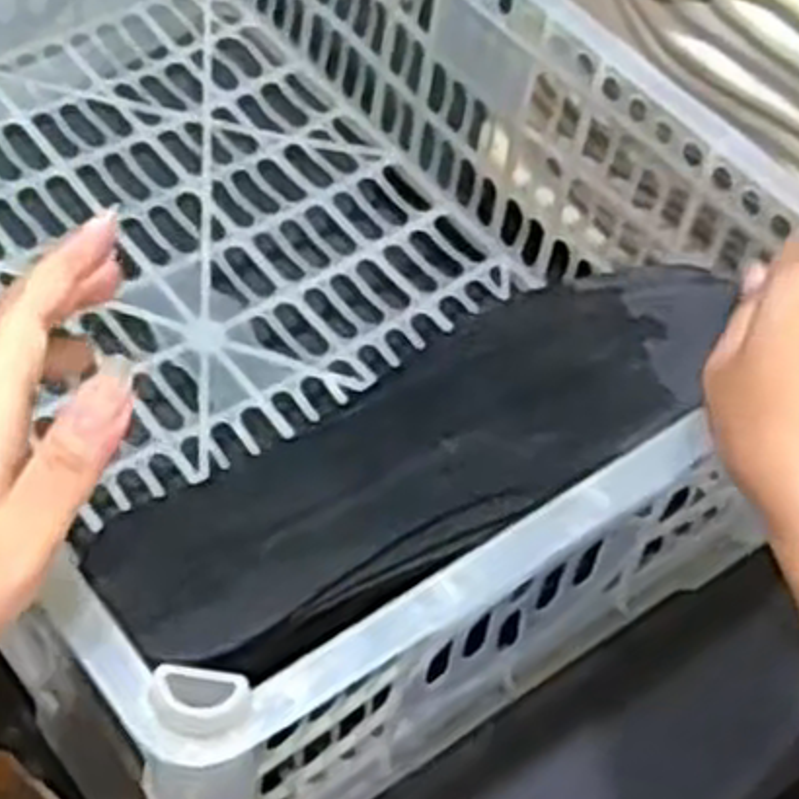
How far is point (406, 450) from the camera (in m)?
0.47
